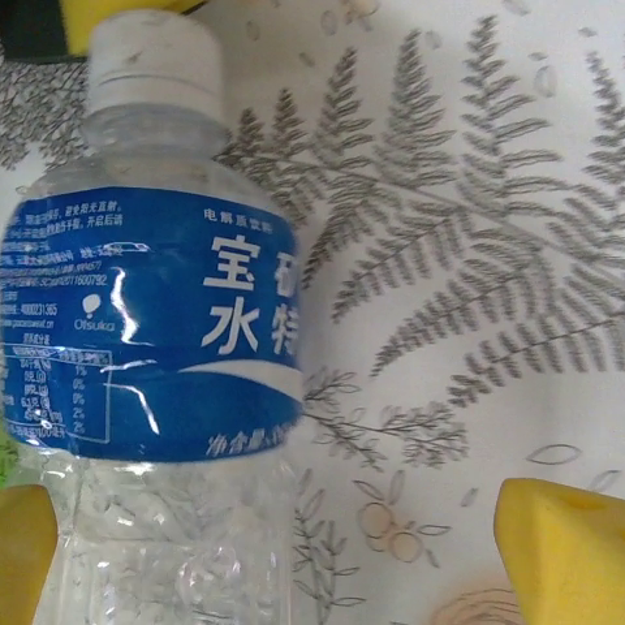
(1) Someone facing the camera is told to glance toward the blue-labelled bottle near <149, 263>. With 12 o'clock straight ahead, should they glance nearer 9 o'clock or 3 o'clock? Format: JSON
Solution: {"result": "3 o'clock"}
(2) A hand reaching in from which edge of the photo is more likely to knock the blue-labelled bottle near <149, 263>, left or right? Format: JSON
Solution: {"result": "left"}
